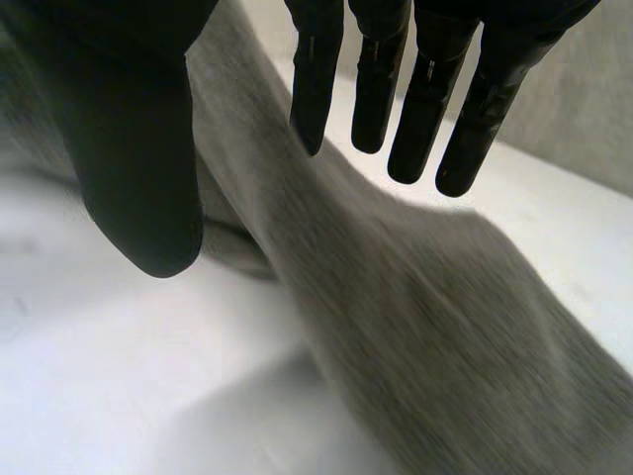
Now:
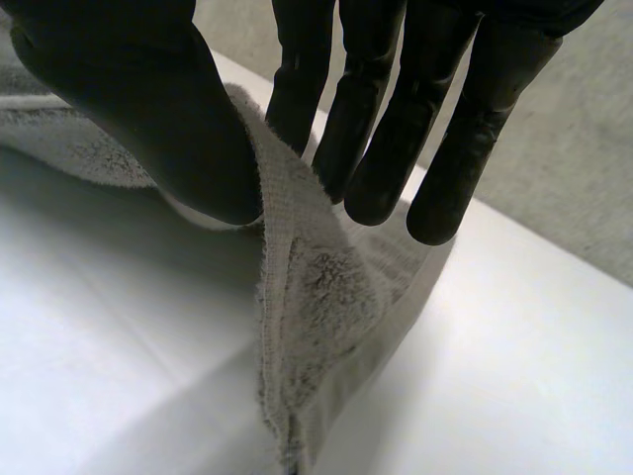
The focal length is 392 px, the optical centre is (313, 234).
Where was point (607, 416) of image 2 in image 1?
out of view
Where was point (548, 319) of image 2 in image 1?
out of view
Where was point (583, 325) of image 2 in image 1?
out of view
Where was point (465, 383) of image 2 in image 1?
out of view
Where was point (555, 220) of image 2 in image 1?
out of view
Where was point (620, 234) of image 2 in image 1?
out of view
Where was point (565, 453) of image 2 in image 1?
out of view
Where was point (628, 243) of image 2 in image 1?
out of view
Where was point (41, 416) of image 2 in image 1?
out of view
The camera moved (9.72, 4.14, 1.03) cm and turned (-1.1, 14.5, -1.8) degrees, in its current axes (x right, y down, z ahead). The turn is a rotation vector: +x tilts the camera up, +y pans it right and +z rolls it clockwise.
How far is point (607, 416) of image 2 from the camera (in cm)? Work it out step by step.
Match in image 1: out of view, so can't triangulate
Depth ≈ 27.4 cm
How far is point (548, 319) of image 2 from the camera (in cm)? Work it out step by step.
Match in image 1: out of view, so can't triangulate
Depth ≈ 35.6 cm
